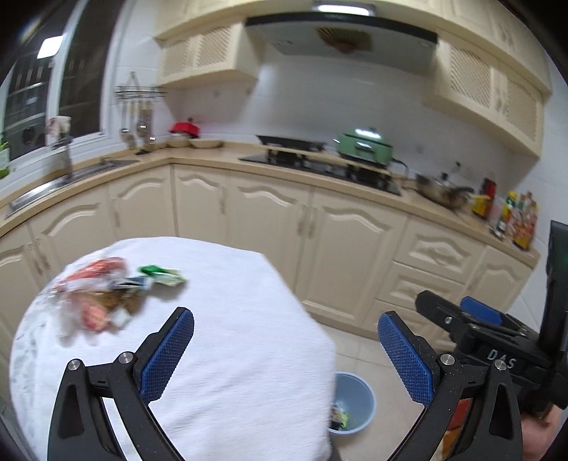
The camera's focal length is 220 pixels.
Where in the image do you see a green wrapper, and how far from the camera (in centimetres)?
(162, 275), 36 cm
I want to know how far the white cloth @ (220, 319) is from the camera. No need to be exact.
About 32 cm
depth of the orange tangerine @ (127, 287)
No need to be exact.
I can't spot any orange tangerine.
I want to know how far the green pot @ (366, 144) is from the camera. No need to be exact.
About 92 cm
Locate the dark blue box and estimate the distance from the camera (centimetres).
I can't spot any dark blue box.
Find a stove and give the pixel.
(320, 165)
